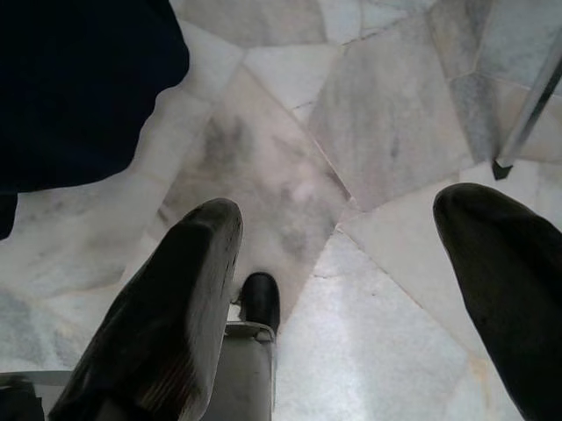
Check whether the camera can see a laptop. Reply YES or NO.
NO
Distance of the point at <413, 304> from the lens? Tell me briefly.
The camera is 62.0 centimetres from the point at <413, 304>.
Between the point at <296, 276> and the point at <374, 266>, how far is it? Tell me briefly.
It's about 13.9 centimetres.
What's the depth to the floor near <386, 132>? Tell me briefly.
Approximately 65.0 centimetres.
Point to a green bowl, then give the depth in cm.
I can't spot any green bowl.
